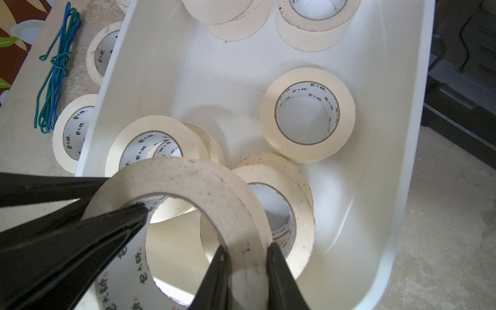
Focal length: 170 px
[request] How much is the width of the art tape roll at <305, 133>? A rough figure will do.
[reply] Approx. 12cm.
